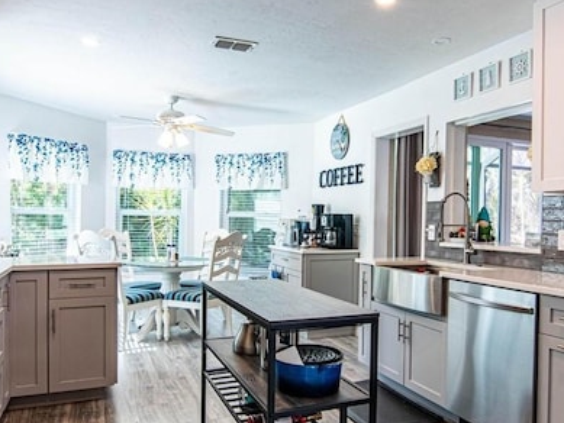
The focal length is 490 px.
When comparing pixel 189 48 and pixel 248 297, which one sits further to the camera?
pixel 189 48

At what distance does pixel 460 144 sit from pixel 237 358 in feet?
8.36

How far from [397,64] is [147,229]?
4.21 m

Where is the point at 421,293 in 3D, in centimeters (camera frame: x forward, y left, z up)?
(304, -87, -51)

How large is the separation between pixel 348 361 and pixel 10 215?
403cm

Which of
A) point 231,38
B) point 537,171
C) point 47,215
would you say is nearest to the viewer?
point 537,171

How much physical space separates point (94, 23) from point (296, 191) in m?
3.54

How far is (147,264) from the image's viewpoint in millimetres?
4751

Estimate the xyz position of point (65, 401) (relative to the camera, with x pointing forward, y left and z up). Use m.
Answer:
(3.25, 1.39, -1.23)

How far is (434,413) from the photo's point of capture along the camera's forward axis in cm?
303

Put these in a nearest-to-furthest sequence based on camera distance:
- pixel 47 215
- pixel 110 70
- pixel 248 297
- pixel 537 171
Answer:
pixel 248 297 < pixel 537 171 < pixel 110 70 < pixel 47 215

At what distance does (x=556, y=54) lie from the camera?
259 centimetres

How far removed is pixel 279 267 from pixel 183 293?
1.27 meters

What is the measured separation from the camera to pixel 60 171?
5.94 meters

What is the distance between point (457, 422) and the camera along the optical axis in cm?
286

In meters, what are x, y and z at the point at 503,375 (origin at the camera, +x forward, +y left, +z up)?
(2.44, -1.13, -0.84)

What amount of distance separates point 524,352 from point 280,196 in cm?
449

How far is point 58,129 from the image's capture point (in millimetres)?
5996

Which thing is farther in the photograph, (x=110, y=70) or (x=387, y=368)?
(x=110, y=70)

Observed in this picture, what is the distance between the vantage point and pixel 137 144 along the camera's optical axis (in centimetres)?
669

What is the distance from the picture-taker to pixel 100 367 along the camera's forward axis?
10.7ft

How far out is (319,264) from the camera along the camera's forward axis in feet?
16.5
